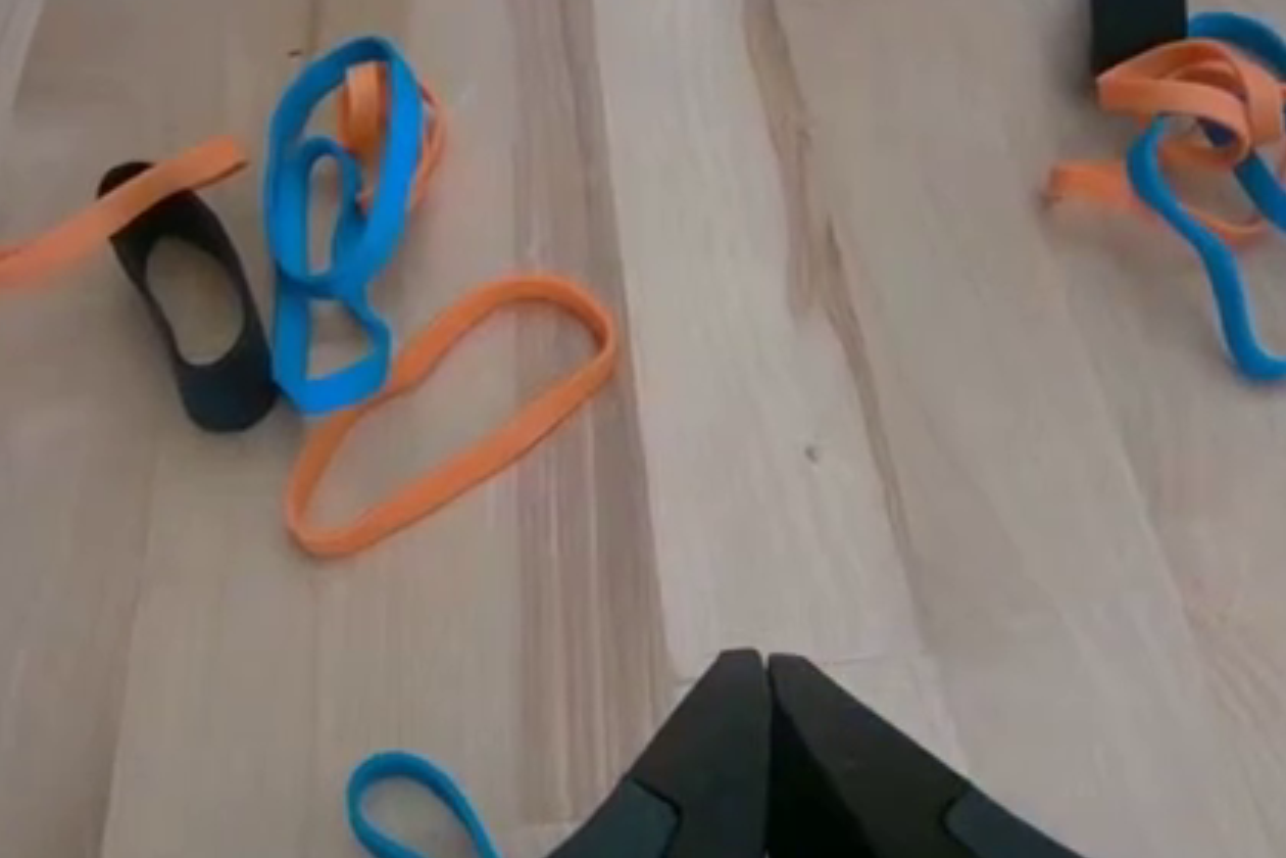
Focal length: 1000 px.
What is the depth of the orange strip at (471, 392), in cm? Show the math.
Actual size ≈ 7.5 cm
Endpoints: (295, 537), (588, 297)
Size in pixels = √((588 - 295)² + (537 - 297)²) = 379 px
Depth = focal length × actual size / size in pixels = 1000 × 7.5 / 379 = 19.8 cm
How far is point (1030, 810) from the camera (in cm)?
16.2
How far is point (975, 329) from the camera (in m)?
0.207
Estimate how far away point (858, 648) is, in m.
0.174
